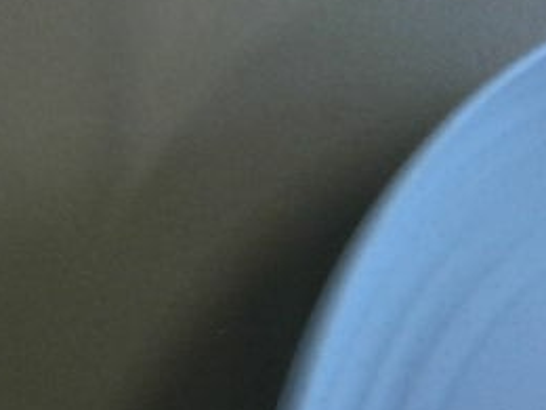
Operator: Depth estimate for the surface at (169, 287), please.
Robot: 177 mm
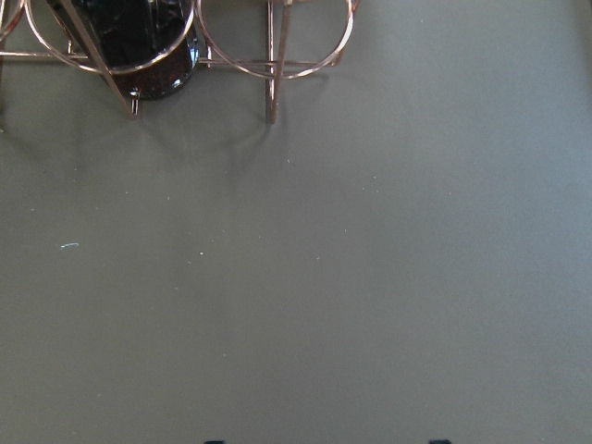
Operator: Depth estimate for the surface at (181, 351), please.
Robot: 255 mm
